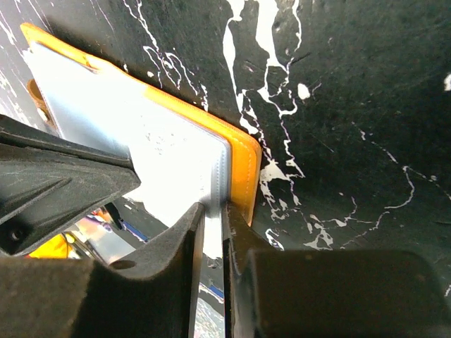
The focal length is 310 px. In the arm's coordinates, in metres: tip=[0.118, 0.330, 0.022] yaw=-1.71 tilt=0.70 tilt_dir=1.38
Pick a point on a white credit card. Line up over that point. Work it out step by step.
White credit card: at (107, 119)
Where the gripper would land: (224, 195)
Error right in the image ≈ -0.070 m
Error up in the image ≈ 0.022 m
Image right, in the arm's axes = (cos(yaw), sin(yaw)) = (cos(-1.71), sin(-1.71)) = (-0.139, -0.990)
Image up, in the arm's axes = (-sin(yaw), cos(yaw)) = (0.990, -0.139)
Move = error right * image right + error up * image up = -0.070 * (-0.139, -0.990) + 0.022 * (0.990, -0.139) = (0.032, 0.066) m
Goal = tip + move = (0.118, 0.330) + (0.032, 0.066) = (0.150, 0.396) m
Distance to move = sqrt(0.032^2 + 0.066^2) = 0.073 m
Already lined up (within 0.02 m)? 0.073 >= 0.02, so no
